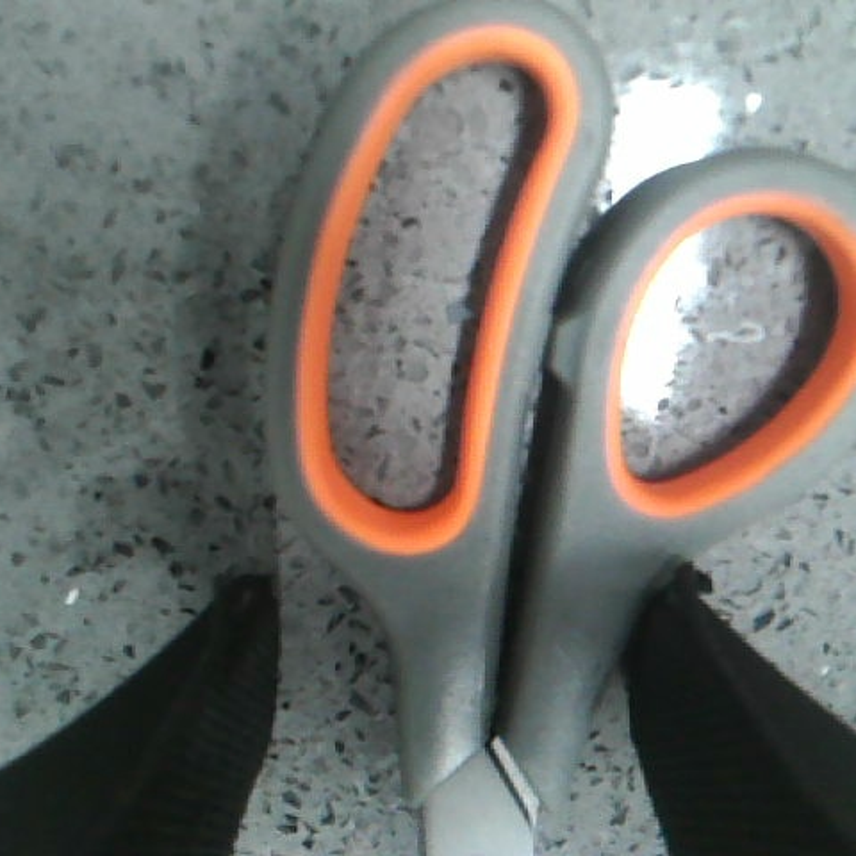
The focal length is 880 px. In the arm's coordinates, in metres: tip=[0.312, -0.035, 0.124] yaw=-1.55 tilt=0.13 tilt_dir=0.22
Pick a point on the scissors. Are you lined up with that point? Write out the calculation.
Scissors: at (494, 714)
Going straight down, the gripper lands at: (455, 639)
Error right in the picture ~ 0.006 m
Error up in the picture ~ -0.012 m
Picture right, in the arm's axes = (cos(yaw), sin(yaw)) = (cos(-1.55), sin(-1.55)) = (0.021, -1.000)
Picture up, in the arm's axes = (-sin(yaw), cos(yaw)) = (1.000, 0.021)
Move = error right * picture right + error up * picture up = 0.006 * (0.021, -1.000) + (-0.012) * (1.000, 0.021) = (-0.012, -0.006) m
Target = tip + move = (0.312, -0.035) + (-0.012, -0.006) = (0.300, -0.041) m
Distance to move = sqrt((-0.012)**2 + (-0.006)**2) = 0.013 m
Lined up (within 0.02 m)? 0.013 < 0.02, so yes
